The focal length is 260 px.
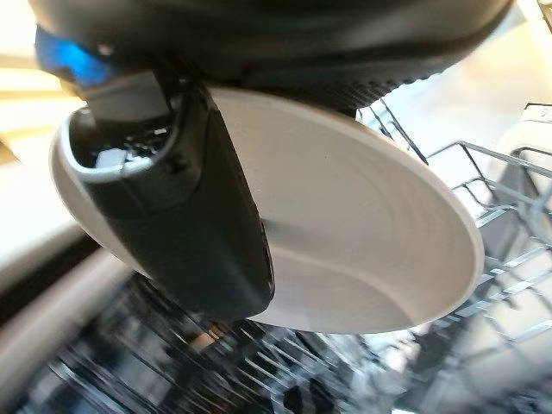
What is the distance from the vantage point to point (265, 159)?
101mm

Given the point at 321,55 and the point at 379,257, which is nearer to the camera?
the point at 321,55

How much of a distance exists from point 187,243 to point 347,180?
0.225 ft

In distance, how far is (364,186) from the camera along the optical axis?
103 millimetres

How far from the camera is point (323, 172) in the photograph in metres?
0.102

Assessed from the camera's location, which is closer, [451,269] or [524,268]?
[451,269]

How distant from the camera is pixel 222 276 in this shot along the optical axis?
6.8cm

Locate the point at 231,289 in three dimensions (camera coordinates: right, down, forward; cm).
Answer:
(-1.2, 2.0, 7.2)

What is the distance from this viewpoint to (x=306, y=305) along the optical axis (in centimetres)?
19.8

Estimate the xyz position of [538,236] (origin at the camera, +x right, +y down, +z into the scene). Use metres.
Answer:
(0.233, 0.018, 0.230)

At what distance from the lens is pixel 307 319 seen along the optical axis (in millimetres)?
203

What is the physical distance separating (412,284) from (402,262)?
0.017m

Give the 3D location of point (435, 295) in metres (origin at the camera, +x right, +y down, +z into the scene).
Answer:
(0.083, 0.041, 0.136)

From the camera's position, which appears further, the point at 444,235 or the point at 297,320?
the point at 297,320

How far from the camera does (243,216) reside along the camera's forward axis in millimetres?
64

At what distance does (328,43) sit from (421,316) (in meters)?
0.156

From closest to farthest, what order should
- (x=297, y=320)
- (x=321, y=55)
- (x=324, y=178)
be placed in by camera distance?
(x=321, y=55) < (x=324, y=178) < (x=297, y=320)

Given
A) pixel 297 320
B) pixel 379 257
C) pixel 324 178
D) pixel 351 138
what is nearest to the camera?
pixel 351 138

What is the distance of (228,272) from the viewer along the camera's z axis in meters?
0.068

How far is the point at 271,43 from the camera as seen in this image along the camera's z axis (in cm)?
4.4

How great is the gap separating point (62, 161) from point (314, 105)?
10.0cm

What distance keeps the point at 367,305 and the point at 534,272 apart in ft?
0.504

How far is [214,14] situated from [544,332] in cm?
26.7
